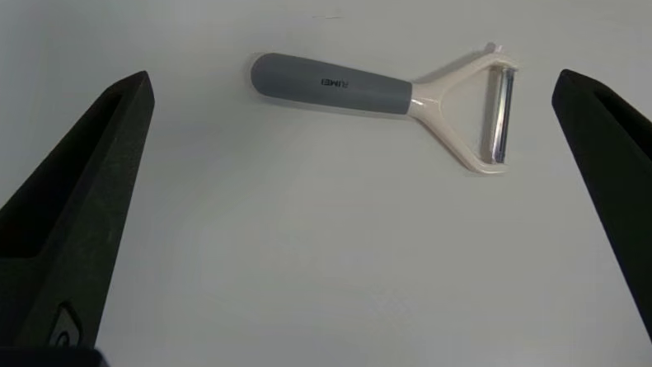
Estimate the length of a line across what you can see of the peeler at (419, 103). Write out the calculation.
True size: about 14.0 cm
Edge pixels: (254, 87), (509, 113)
Size in the image = sqrt((509 - 254)^2 + (113 - 87)^2) = 256 px
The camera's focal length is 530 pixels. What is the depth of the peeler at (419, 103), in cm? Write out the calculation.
Distance = focal length * true size / size in the image = 530 * 14.0 / 256 = 29.0 cm
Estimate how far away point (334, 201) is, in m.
0.288
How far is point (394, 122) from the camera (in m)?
0.295
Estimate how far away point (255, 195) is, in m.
0.289
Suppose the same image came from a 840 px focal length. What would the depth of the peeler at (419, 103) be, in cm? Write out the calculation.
Distance = focal length * true size / size in the image = 840 * 14.0 / 256 = 45.9 cm
